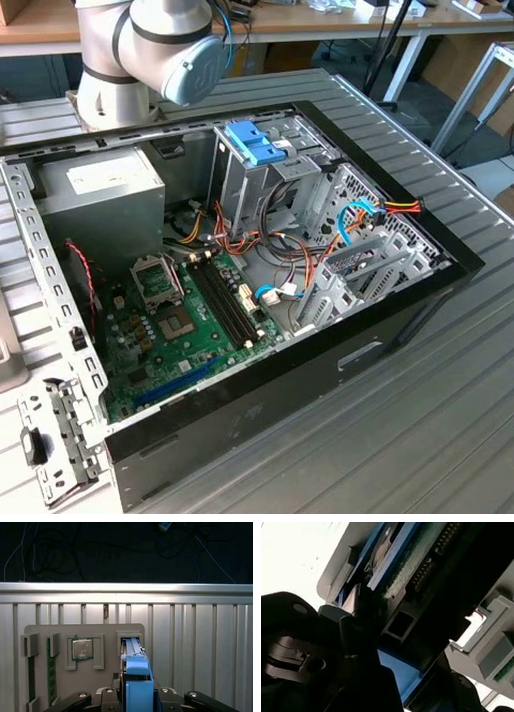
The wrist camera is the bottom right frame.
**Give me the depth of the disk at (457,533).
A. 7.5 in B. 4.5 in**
B

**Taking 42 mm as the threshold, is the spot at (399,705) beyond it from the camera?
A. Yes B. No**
A

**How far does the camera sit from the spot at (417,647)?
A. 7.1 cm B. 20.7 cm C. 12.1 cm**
C

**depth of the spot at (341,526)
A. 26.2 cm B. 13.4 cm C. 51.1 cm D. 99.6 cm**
A

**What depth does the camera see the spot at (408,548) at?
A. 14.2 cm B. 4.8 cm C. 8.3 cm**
A

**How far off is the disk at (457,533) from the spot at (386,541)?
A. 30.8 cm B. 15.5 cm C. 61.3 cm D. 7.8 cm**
D

